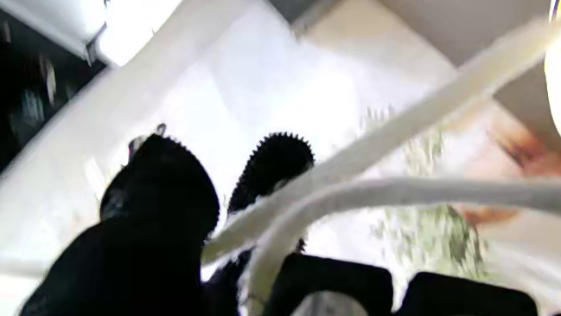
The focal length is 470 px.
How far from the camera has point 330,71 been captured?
0.659m

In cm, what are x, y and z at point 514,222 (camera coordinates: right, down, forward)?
(23.3, 6.5, 45.2)

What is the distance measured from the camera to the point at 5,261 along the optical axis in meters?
0.903

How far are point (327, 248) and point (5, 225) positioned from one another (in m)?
0.698

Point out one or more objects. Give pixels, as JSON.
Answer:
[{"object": "flat white lace", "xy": [430, 190]}]

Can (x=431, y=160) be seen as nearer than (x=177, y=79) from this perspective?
Yes

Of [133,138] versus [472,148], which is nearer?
[472,148]

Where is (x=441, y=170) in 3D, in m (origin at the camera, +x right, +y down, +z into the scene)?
(0.177, 0.015, 0.509)

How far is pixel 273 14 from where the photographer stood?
0.748 metres

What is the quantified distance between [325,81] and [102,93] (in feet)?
1.549

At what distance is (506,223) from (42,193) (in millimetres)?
816

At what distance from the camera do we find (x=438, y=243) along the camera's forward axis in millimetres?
492

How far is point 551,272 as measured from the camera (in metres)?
0.417

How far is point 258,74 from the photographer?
0.733 metres

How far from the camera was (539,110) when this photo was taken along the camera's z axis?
411 millimetres

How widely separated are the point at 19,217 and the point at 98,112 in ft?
0.851

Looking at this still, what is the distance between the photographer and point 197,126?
2.525 feet
